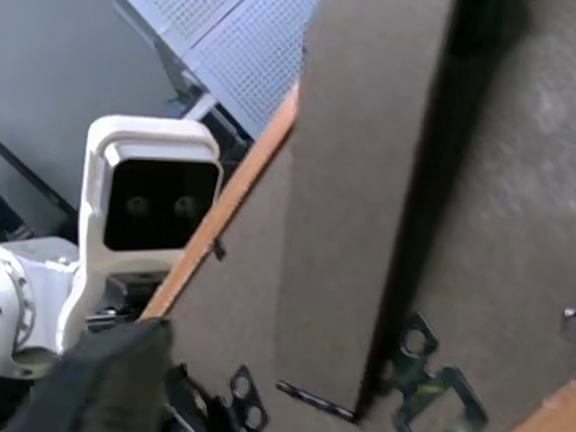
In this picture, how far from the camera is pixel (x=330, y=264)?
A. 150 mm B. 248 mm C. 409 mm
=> A
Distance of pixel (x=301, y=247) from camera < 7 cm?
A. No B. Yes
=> A
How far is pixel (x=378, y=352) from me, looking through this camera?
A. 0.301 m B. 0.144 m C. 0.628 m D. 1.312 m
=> B
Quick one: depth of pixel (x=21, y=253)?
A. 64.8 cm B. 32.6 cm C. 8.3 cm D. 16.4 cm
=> B
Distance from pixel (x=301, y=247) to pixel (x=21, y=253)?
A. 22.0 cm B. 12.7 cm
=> A
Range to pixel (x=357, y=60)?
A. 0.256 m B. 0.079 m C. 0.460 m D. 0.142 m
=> D
